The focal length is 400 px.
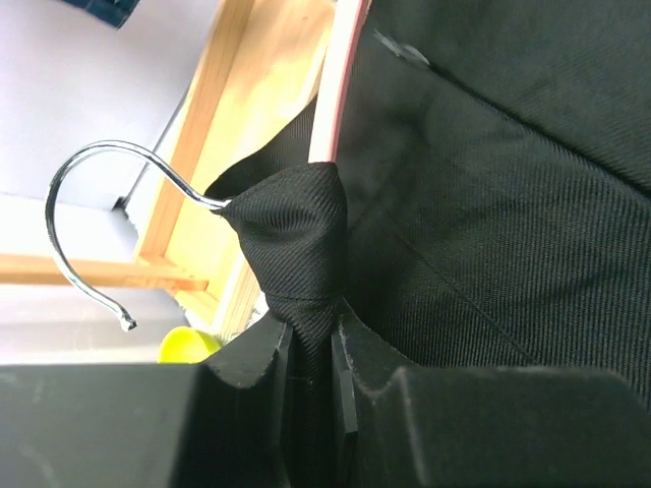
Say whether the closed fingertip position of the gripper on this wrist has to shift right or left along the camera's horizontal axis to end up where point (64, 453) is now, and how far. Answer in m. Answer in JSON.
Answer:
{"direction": "left", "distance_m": 0.018}

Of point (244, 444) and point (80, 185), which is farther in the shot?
point (80, 185)

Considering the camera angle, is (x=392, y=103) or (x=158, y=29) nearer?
(x=392, y=103)

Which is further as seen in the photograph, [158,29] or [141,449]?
[158,29]

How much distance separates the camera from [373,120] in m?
0.196

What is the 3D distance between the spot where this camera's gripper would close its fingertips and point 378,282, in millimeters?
33

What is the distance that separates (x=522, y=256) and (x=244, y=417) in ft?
0.413

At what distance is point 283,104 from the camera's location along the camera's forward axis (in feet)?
1.821

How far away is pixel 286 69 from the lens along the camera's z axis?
557 millimetres

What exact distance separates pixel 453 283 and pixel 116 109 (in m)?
0.709

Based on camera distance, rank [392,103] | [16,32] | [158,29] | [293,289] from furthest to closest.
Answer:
1. [158,29]
2. [16,32]
3. [392,103]
4. [293,289]

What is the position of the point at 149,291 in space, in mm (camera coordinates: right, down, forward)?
(-297, 77, 701)

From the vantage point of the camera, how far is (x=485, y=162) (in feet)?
0.536

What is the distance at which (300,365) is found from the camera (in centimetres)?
10.5

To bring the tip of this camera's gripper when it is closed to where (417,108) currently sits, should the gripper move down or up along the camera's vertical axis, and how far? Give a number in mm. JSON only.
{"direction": "up", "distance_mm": 84}

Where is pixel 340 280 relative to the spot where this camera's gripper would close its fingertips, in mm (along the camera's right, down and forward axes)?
(7, -9, -43)

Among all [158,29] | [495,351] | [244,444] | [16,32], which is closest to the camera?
[244,444]

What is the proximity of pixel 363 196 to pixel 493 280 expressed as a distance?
70 millimetres

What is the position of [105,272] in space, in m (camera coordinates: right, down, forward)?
(-0.261, 0.031, 0.486)

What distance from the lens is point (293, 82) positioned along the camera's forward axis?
54.8cm

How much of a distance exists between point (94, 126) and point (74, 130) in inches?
1.21

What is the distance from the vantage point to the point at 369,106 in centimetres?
19.8

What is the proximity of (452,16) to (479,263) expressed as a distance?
0.392 feet

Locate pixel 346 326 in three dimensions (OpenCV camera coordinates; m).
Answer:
(0.007, 0.020, 0.102)

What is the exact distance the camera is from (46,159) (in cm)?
66.6

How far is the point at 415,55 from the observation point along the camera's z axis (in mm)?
192

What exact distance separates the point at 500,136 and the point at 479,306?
0.071 m
